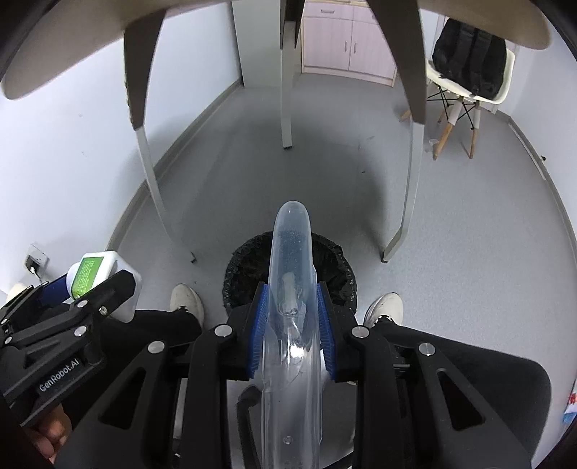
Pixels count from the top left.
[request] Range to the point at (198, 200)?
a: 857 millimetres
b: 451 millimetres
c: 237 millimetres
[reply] a
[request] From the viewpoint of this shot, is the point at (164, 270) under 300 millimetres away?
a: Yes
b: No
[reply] b
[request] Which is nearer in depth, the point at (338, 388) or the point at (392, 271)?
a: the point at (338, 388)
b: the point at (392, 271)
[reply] a
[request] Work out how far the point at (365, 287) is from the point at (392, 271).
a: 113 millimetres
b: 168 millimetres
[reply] a
